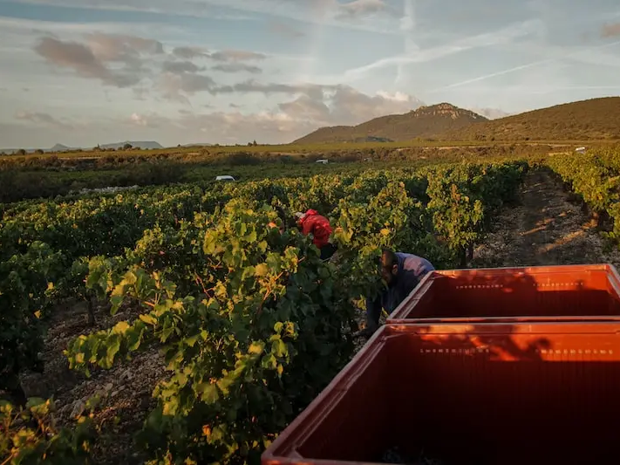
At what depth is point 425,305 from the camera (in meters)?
4.00

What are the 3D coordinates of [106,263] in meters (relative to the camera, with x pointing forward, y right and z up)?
(3.58, -1.47, -0.22)

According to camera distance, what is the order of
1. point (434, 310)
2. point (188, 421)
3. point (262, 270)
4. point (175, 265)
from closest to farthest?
point (188, 421) → point (262, 270) → point (434, 310) → point (175, 265)

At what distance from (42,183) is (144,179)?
437 inches

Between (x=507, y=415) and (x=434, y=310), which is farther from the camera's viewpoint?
(x=434, y=310)

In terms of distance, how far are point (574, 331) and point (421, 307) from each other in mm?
1259

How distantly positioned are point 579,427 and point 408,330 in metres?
1.07

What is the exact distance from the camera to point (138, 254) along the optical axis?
27.3 ft

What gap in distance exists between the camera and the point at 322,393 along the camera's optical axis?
2236 millimetres

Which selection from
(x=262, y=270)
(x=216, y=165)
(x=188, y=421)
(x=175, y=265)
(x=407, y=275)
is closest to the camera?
(x=188, y=421)

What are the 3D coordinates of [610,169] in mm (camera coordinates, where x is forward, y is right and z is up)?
(21391, 12823, 2678)

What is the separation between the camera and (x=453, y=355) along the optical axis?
114 inches

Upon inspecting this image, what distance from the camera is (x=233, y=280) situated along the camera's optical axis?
12.7ft

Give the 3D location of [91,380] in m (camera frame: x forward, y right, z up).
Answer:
(7.21, -3.19, -2.17)

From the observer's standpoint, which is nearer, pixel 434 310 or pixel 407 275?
pixel 434 310

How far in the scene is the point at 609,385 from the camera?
2.77 metres

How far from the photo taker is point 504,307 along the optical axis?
4416 mm

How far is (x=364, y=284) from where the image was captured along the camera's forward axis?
513 cm

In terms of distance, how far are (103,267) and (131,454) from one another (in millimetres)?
2884

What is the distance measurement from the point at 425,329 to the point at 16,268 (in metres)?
5.02

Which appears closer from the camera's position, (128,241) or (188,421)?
(188,421)

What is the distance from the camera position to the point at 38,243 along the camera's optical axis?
709 centimetres

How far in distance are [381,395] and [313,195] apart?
1378cm
